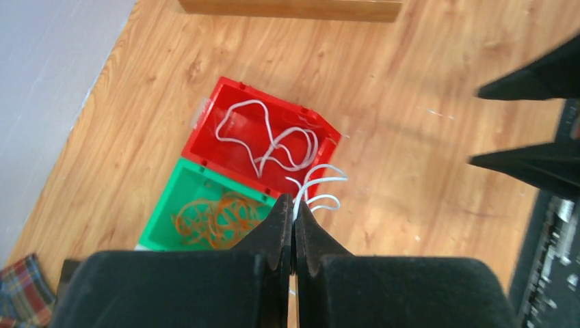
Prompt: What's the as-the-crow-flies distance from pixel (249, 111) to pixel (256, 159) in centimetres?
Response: 7.2

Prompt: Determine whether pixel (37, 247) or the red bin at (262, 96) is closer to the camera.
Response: red bin at (262, 96)

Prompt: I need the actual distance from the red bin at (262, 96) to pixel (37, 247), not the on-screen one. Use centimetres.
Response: 42.3

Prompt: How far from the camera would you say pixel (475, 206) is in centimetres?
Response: 42.5

